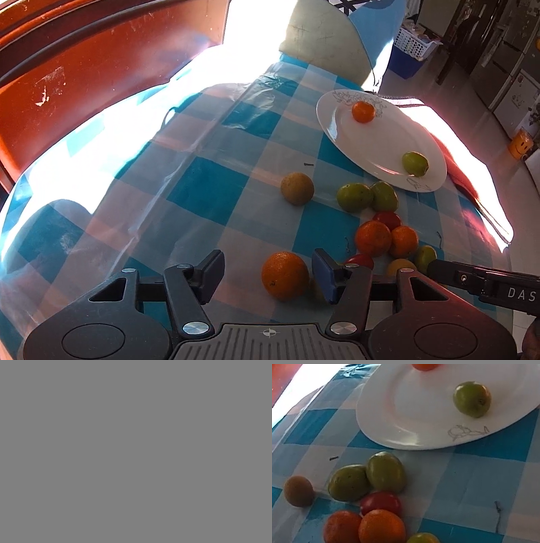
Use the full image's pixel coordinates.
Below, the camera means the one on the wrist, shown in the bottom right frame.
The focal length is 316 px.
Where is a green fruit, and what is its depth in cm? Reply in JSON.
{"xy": [471, 399], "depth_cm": 22.6}
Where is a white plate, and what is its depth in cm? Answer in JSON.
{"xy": [520, 374], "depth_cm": 25.1}
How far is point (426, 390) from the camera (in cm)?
29.1
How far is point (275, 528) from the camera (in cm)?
26.6
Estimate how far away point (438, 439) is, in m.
0.23
